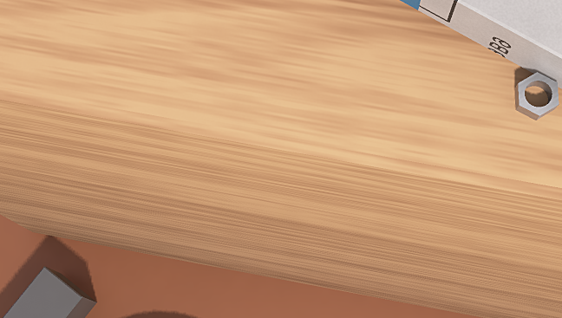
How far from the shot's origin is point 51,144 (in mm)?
444

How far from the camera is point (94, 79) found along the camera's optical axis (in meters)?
0.377

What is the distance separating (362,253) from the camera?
593mm

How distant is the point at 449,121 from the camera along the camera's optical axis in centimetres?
37.0

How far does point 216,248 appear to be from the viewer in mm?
707

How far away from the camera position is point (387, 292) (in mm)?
776

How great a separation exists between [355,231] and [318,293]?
1.044ft

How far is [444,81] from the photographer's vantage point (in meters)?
0.373

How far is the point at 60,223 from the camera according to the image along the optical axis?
0.747 metres

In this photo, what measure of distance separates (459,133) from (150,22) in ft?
0.365

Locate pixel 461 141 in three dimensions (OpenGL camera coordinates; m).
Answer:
(0.060, 0.006, -0.368)

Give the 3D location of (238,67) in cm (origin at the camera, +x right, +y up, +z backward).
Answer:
(-1.5, 3.1, -37.6)

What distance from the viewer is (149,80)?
1.234ft

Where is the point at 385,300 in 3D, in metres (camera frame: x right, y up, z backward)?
(0.078, -0.106, -0.829)
